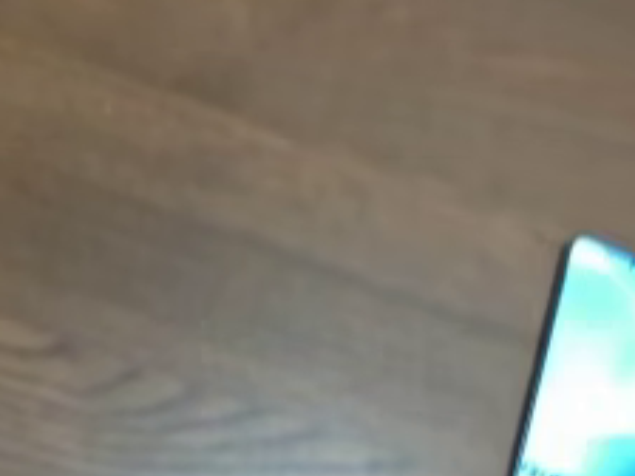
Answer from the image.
is the spot at pixel [239, 26] more distant from the lens than the spot at pixel [69, 361]
Return a boolean. Answer: true
From the camera's point of view, is the spot at pixel [211, 267] or the spot at pixel [443, 106] farther away? Answer in a sentence. Answer: It's the spot at pixel [443, 106].
Camera-to-spot at pixel [1, 60] range (m)? No need to be exact. Answer in a sentence. Answer: The camera is 0.51 m from the spot at pixel [1, 60].
Looking at this photo, what's the depth of the spot at pixel [508, 140] (m)? No need to be exact. Tell me briefly. Answer: About 0.57 m from the camera.
Please report the distance between the lens and the spot at pixel [571, 279]. (in m) No need to be exact. Answer in a sentence. Answer: It's 0.53 m away.
I want to know how far the spot at pixel [211, 267] is from the spot at pixel [508, 140]. (in m) No need to be exact. Tell me briefly. Answer: Looks like 0.21 m.
